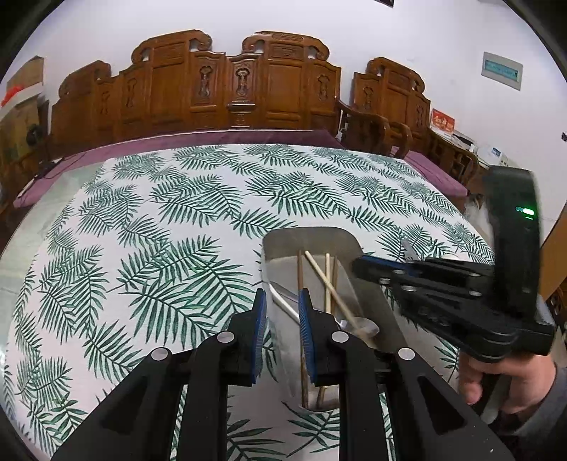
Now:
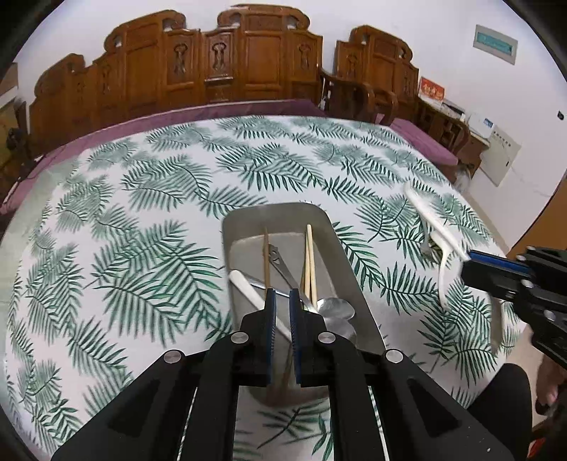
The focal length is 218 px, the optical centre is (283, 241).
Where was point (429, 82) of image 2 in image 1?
[440, 114]
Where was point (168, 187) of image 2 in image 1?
[199, 204]
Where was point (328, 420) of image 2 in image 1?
hidden
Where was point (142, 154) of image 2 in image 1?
[170, 169]
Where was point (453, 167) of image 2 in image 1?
[462, 198]
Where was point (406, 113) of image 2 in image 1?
[419, 145]
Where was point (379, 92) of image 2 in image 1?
[394, 125]
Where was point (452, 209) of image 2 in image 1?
[463, 237]
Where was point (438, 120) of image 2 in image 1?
[449, 151]
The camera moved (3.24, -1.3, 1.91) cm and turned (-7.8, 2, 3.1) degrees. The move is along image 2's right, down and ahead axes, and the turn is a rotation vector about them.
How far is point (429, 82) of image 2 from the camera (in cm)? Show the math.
Match in image 1: (440, 114)
Lens distortion: too large to triangulate
Estimated depth ≈ 106.9 cm
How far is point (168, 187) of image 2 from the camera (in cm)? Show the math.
Match in image 1: (199, 204)
Lens distortion: too large to triangulate
Estimated depth ≈ 34.2 cm
